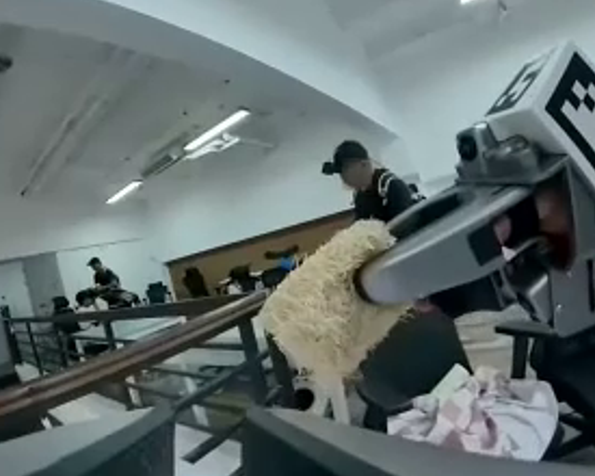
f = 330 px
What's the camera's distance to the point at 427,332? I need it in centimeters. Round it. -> 130 cm
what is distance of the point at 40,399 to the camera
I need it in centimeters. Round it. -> 54 cm
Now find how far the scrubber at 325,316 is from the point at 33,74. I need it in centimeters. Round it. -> 412 cm
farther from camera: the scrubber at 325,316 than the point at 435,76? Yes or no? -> no
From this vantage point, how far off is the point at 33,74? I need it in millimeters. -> 2575 mm
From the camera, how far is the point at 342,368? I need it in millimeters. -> 183 mm
